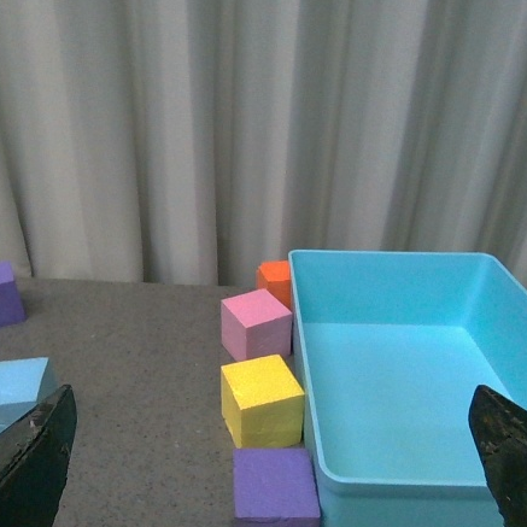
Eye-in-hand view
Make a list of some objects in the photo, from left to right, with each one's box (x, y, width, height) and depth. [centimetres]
1. yellow cube: [221, 355, 83, 92]; 41.0 cm
2. pink cube: [221, 289, 71, 72]; 51.2 cm
3. orange cube: [257, 260, 35, 51]; 59.8 cm

